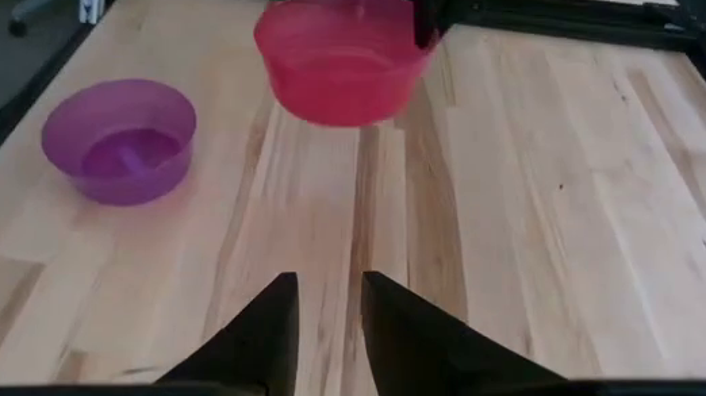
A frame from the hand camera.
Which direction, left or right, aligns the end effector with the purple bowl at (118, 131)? Left
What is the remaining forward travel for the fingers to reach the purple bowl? About 12.3in
